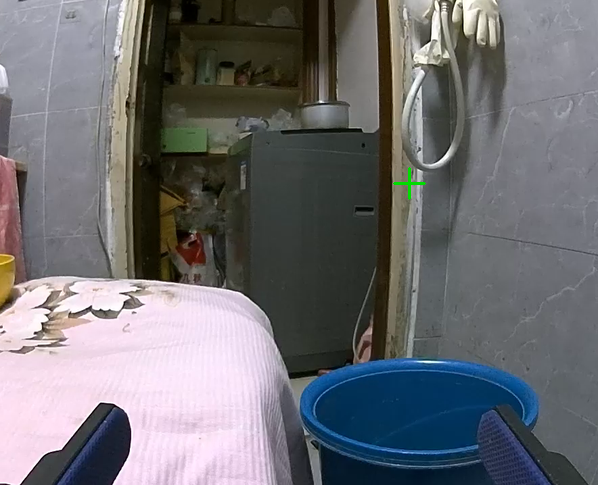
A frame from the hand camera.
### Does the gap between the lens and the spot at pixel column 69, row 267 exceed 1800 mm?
No.

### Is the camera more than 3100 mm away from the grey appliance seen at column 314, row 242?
No.

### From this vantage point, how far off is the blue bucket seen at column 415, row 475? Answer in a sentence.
The blue bucket seen at column 415, row 475 has a depth from the camera of 301 mm.

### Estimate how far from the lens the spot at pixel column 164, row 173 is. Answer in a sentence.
From where the picture was taken, the spot at pixel column 164, row 173 is about 1946 mm away.

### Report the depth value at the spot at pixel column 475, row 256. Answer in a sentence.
The z-distance from the camera to the spot at pixel column 475, row 256 is 940 mm.

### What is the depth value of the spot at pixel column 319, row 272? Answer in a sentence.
The camera sees the spot at pixel column 319, row 272 at a depth of 1379 mm.

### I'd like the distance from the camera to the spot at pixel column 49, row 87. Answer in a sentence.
Relative to the camera, the spot at pixel column 49, row 87 sits at a depth of 795 mm.

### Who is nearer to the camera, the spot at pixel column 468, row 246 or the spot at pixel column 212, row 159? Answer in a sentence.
Measured from the camera, the closer of the spot at pixel column 468, row 246 and the spot at pixel column 212, row 159 is the spot at pixel column 468, row 246.

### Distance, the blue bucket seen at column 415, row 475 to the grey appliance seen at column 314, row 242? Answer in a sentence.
The blue bucket seen at column 415, row 475 and the grey appliance seen at column 314, row 242 are 1084 mm apart.

